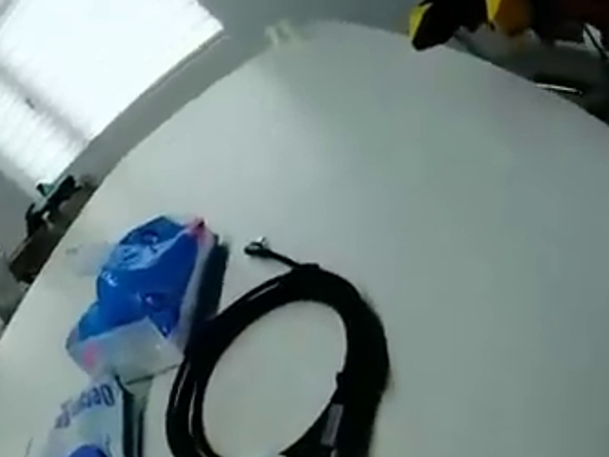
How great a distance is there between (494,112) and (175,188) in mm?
483

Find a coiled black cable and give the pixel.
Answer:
(283, 367)

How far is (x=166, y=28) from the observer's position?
5.976 feet

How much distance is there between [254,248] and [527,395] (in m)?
0.21

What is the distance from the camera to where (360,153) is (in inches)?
13.02

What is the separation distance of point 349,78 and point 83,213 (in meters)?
1.09

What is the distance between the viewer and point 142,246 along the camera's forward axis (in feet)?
0.94

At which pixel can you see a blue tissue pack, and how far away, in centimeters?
(140, 294), 24.1 centimeters

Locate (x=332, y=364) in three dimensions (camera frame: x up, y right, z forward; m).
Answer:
(-0.064, 0.015, 0.179)

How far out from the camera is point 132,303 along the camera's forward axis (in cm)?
23.8

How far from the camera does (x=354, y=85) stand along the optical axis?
1.586ft

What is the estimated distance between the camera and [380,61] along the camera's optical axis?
1.680ft

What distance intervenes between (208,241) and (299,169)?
115 mm

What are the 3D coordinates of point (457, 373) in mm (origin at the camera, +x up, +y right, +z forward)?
(-54, 65, 143)

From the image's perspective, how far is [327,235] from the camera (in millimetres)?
265

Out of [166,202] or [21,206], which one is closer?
[166,202]

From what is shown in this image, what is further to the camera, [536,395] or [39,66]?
[39,66]

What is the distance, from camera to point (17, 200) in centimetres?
231.9

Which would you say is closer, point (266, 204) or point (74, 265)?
point (74, 265)
